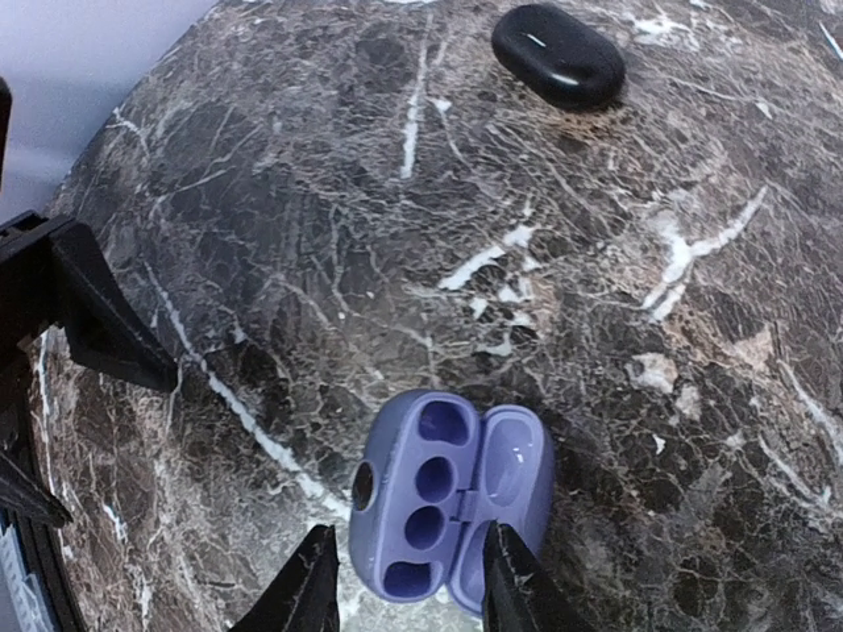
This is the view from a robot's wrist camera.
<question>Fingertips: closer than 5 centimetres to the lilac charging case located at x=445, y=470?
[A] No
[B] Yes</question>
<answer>[B]</answer>
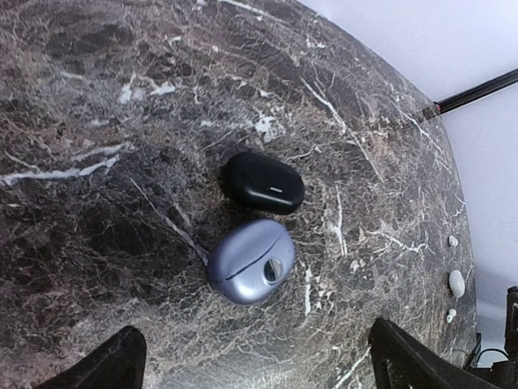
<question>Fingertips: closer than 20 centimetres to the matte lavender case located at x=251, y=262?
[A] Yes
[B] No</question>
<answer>[A]</answer>
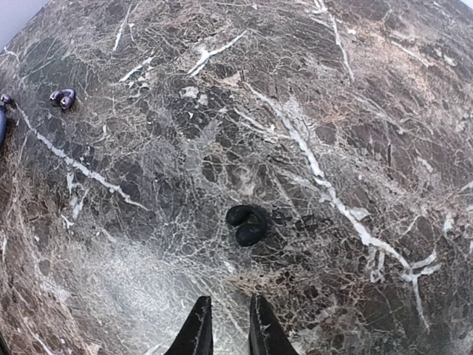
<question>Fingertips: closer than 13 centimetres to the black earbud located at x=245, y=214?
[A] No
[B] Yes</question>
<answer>[B]</answer>
